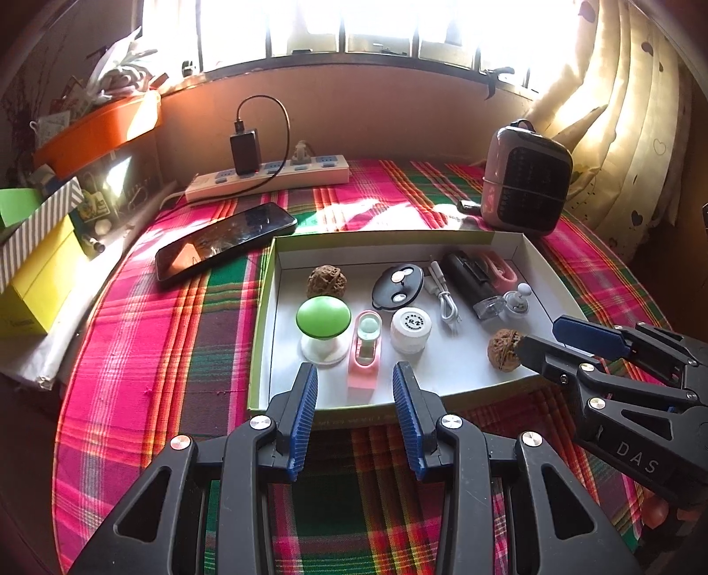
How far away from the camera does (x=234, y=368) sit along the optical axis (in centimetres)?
17.1

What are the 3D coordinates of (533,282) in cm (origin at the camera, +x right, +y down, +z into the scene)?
(17.3, -1.7, 22.2)

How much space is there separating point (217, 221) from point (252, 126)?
0.28 m

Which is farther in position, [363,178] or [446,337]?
[363,178]

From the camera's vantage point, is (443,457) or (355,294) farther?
(355,294)

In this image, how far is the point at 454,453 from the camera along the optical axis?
6.6 centimetres

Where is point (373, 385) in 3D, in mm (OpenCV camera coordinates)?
(11, 49, 154)

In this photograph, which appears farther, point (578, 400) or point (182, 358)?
point (182, 358)

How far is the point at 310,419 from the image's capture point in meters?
0.10

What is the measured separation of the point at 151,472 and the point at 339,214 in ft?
0.97

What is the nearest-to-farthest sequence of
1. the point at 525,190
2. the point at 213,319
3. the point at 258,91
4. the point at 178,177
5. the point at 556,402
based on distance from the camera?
the point at 556,402 < the point at 213,319 < the point at 525,190 < the point at 258,91 < the point at 178,177

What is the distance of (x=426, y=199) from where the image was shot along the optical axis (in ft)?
1.15

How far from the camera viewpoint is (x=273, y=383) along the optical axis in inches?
6.30

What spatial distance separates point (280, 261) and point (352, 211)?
12.6 centimetres

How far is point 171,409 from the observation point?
14.4 cm

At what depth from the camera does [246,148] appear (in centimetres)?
32.9

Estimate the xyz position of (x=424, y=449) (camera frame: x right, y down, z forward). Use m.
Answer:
(0.020, 0.043, 0.069)

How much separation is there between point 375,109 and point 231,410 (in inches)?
20.79

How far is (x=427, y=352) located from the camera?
0.18 meters

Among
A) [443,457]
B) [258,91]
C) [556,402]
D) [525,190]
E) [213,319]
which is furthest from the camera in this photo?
[258,91]

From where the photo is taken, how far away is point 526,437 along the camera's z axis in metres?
0.06

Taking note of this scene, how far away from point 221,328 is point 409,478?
16.8 cm

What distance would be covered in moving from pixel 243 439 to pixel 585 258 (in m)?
0.43
